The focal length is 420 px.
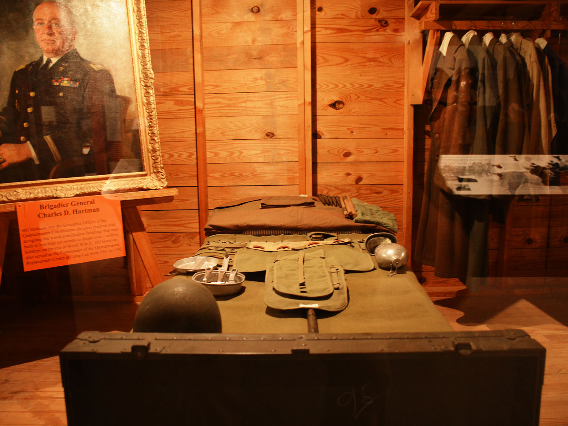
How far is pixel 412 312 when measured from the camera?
4.85ft

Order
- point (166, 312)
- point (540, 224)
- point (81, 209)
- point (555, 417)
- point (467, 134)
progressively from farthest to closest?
point (540, 224) > point (467, 134) > point (81, 209) > point (555, 417) > point (166, 312)

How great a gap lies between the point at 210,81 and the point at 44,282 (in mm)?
1790

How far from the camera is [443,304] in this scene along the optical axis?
2953 mm

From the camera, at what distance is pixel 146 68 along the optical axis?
219 cm

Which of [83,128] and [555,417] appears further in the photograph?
[83,128]

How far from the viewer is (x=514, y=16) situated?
7.80 feet

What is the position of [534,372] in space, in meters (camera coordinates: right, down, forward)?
(0.56, 0.36, 0.94)

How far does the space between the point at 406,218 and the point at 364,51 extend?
1.21 meters

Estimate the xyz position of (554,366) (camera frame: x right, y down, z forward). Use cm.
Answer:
(108, 61, 168)

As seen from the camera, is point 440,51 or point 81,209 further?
point 440,51

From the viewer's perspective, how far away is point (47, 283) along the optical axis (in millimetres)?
2888

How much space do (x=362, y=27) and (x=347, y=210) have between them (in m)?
1.36

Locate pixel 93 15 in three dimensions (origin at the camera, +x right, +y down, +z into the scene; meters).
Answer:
(-0.90, -0.94, 2.00)

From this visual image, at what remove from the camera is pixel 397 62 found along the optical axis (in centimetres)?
292

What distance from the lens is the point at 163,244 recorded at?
309 cm

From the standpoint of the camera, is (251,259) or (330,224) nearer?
(251,259)

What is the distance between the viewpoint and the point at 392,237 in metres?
2.16

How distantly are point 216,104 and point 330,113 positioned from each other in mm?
806

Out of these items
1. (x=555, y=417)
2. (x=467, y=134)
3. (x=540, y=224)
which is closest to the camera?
(x=555, y=417)

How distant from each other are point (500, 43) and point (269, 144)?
1.54 metres

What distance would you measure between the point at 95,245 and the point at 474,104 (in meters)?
2.16

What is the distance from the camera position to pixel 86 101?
6.55 ft
